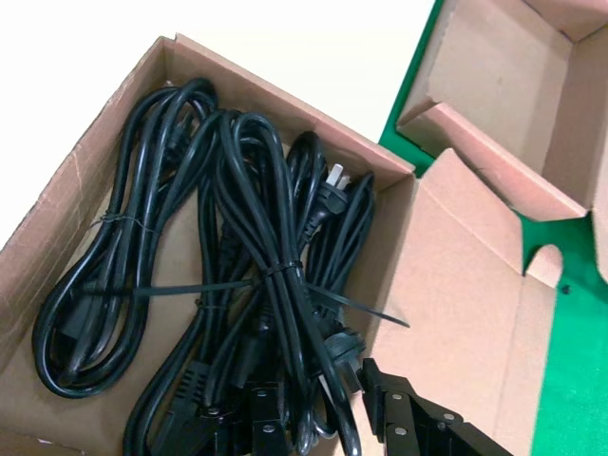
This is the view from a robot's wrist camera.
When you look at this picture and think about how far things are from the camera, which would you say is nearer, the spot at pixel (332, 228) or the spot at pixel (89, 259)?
spot at pixel (89, 259)
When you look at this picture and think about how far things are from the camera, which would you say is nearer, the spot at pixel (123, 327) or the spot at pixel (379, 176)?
spot at pixel (123, 327)
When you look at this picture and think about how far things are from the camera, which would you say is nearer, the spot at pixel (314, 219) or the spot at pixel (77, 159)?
spot at pixel (77, 159)
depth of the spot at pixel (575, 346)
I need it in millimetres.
365
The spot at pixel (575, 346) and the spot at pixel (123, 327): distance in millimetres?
407
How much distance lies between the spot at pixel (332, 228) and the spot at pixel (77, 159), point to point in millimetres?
160
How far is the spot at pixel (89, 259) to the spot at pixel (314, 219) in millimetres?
137
